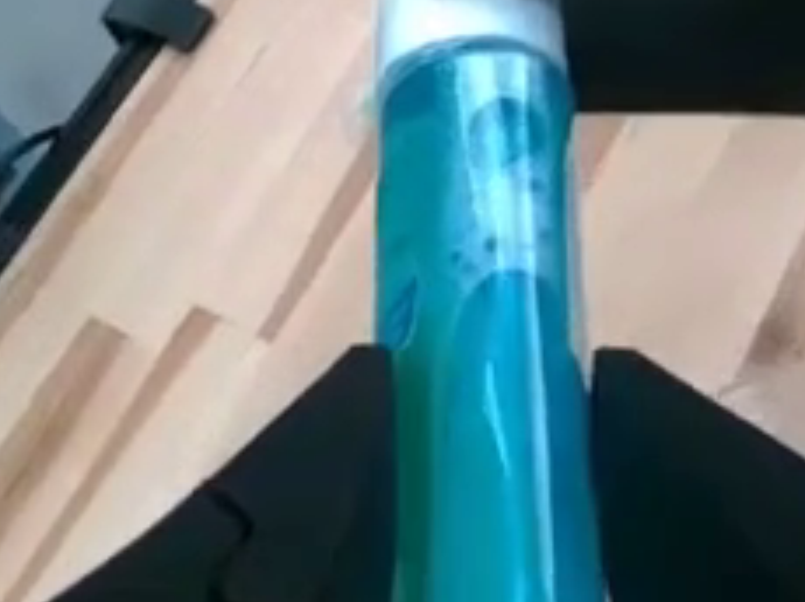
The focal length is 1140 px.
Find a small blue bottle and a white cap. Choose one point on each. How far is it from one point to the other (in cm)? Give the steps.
Small blue bottle: at (498, 565), depth: about 9.3 cm
White cap: at (428, 15), depth: about 12.7 cm
Offset across the image: about 5.1 cm
Depth offset = 12.7 - 9.3 = 3.4 cm
Total distance = sqrt(offset across the image^2 + depth offset^2) = sqrt(5.1^2 + 3.4^2) = 6.1 cm
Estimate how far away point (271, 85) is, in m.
0.550
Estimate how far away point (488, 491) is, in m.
0.096
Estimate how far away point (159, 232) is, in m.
0.527
